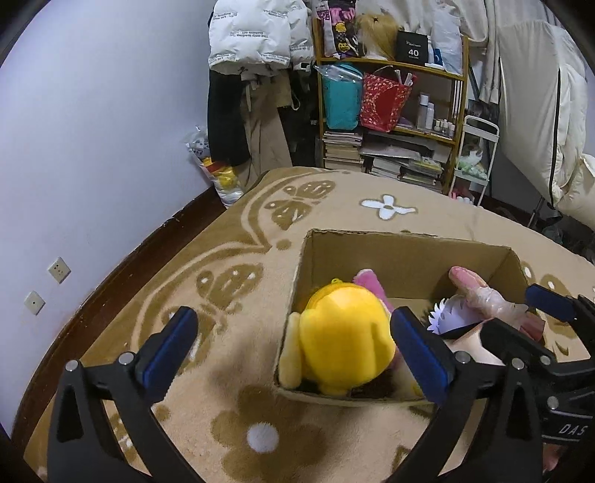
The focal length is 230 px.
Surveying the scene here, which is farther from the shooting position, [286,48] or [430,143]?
[430,143]

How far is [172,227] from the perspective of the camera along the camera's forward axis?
110.4 centimetres

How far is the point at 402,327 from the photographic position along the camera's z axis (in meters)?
0.093

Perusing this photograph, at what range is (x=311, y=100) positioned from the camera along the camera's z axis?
1046 millimetres

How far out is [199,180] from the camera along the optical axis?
118.3 cm

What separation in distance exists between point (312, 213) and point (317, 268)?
189mm

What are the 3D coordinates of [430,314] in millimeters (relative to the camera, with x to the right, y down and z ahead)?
(159, 84, 225)

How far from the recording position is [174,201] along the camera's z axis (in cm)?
108.5

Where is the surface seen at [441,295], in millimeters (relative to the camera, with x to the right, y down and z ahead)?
(192, 69, 249)

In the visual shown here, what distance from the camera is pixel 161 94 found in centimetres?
76.6

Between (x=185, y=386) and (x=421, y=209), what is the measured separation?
0.496 meters

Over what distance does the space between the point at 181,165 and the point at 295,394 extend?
119.0 centimetres

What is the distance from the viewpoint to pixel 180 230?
3.779 ft

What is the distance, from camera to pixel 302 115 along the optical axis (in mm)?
1076

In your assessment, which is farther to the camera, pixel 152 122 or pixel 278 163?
pixel 278 163

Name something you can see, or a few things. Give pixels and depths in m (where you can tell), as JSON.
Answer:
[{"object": "yellow plush", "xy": [345, 334], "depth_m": 0.133}, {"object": "white cart", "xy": [475, 156], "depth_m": 0.806}, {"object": "lilac wall", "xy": [93, 148]}, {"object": "cardboard box", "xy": [409, 253], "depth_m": 0.212}, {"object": "beige carpet", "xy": [222, 282], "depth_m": 0.332}]

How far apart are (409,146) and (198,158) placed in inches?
41.92

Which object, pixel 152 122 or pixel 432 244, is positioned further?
pixel 152 122
